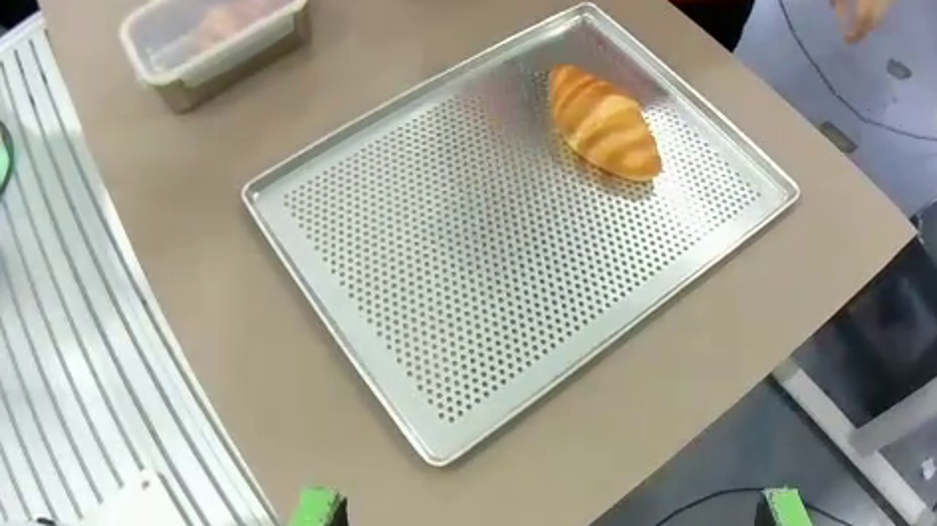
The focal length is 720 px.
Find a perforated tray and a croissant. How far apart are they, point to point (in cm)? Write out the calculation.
Perforated tray: at (473, 288), depth ≈ 57.5 cm
Croissant: at (604, 126), depth ≈ 60.4 cm
Gap in the image plane ≈ 17.7 cm
Depth gap = 60.4 - 57.5 = 2.9 cm
Distance = √(gap in the image plane² + depth gap²) = √(17.7² + 2.9²) = 17.9 cm
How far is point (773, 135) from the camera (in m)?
0.669
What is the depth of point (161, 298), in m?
0.553
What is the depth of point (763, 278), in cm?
59.9
